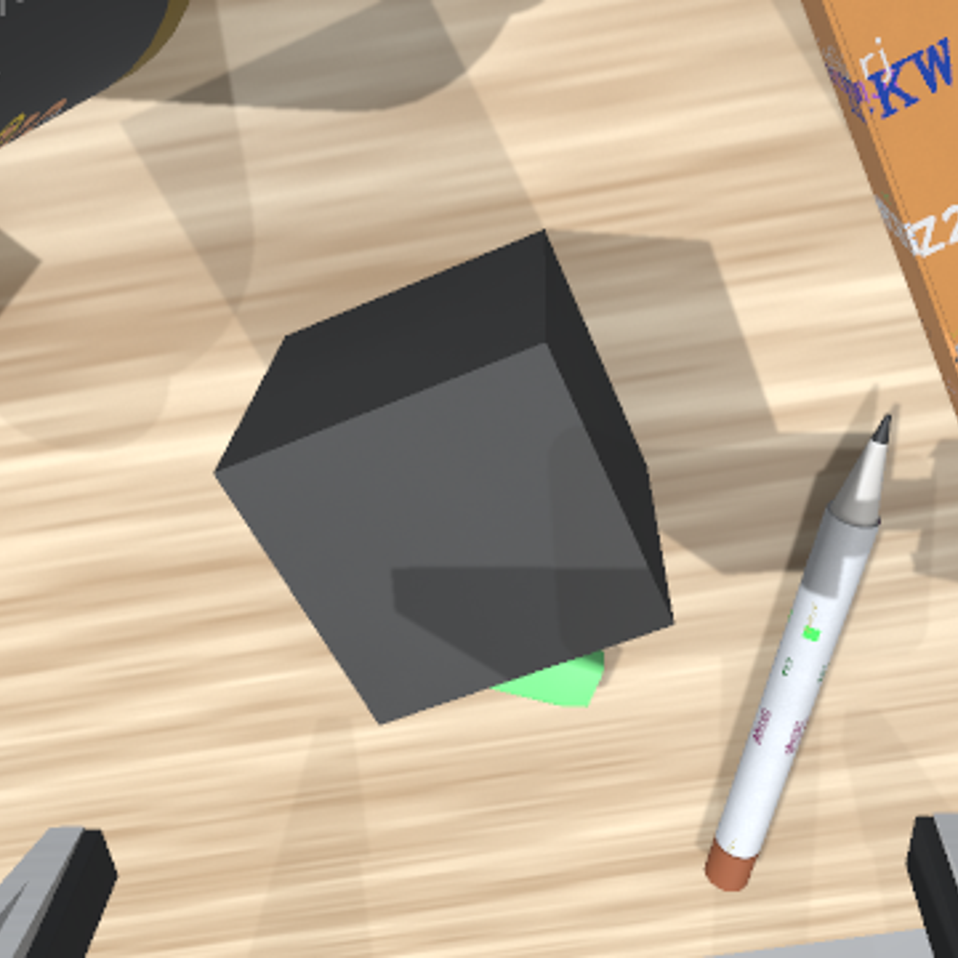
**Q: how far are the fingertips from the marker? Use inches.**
5.6 in.

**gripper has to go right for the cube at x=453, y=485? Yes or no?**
No.

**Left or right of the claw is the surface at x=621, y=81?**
Right.

